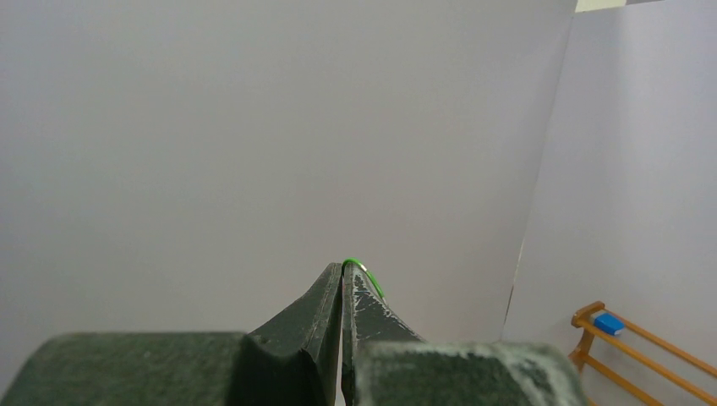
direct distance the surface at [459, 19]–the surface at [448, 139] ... 9 in
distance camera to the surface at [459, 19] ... 27 in
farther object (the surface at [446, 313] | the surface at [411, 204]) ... the surface at [446, 313]
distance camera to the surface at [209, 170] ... 22 in
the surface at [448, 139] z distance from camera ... 30 in
